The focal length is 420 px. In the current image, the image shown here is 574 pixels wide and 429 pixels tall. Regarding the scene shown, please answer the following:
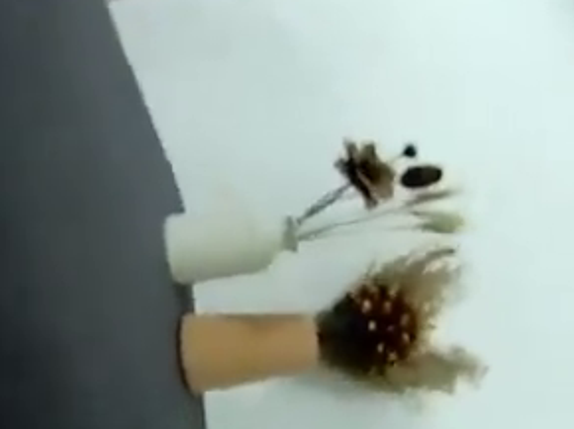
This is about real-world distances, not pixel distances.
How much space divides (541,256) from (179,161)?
46.0cm

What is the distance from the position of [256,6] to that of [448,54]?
0.299 meters

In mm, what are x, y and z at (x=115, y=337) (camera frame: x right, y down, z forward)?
(-76, 54, 169)

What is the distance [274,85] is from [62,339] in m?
0.467

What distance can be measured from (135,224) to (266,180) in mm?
248

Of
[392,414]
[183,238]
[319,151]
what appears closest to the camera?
[183,238]

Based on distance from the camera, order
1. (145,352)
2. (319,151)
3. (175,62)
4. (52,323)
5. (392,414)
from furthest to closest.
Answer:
(175,62), (319,151), (392,414), (145,352), (52,323)

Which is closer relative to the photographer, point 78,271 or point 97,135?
point 78,271

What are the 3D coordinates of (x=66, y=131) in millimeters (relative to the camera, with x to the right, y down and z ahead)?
(-84, -36, 146)

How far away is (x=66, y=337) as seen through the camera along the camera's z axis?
4.72 inches

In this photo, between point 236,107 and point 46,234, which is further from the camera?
point 236,107

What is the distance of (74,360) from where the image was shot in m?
0.122

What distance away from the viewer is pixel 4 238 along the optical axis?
9.3 centimetres

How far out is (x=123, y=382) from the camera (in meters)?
0.167

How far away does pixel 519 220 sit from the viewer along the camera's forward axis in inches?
18.50

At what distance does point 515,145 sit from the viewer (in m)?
0.517

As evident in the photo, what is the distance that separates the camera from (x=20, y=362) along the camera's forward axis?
0.089 metres

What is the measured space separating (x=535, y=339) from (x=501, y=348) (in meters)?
0.053

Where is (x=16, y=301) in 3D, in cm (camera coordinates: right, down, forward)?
(-7.2, 2.2, 9.4)

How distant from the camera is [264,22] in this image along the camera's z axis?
0.584 meters

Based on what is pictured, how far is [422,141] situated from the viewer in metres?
0.504

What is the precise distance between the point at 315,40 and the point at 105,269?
0.503 metres
